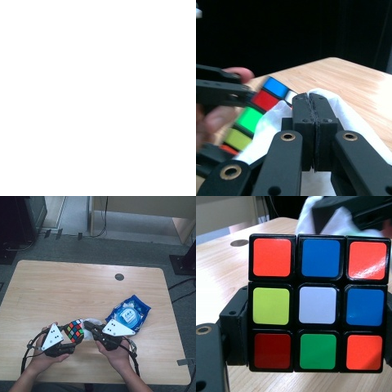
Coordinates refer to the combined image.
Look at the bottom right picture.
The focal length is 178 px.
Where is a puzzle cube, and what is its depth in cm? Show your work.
Pixel: (318, 303)
Opposite edges: (248, 302), (385, 305)
Span in pixels = sqrt((385 - 248)**2 + (305 - 302)**2) = 137 px
True span ~ 6.0 cm
Distance = focal length * true span / span in pixels = 178 * 6.0 / 137 = 7.8 cm
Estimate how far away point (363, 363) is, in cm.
7.8
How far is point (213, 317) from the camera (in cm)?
24.9
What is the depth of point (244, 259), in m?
0.39
